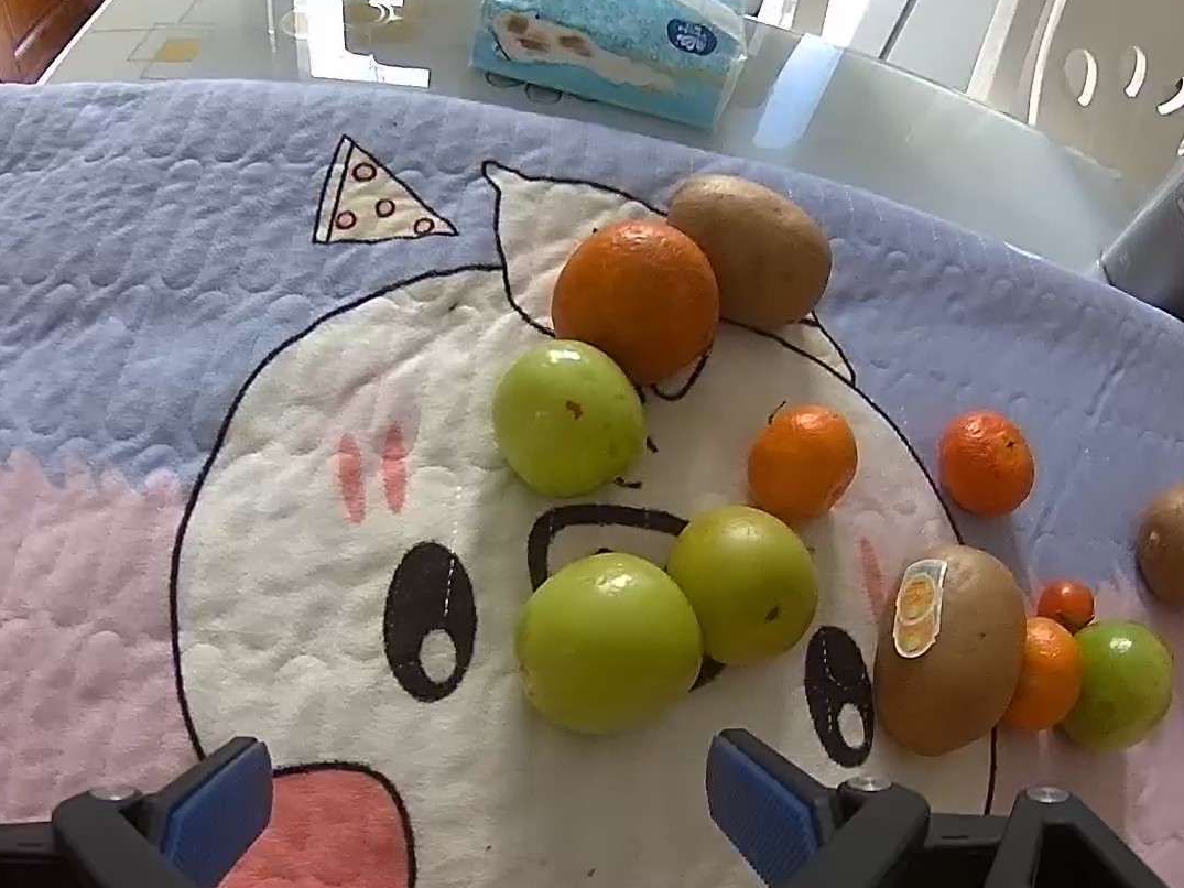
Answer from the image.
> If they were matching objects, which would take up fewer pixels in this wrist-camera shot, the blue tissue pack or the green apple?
the blue tissue pack
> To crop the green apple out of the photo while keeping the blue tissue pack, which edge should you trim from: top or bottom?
bottom
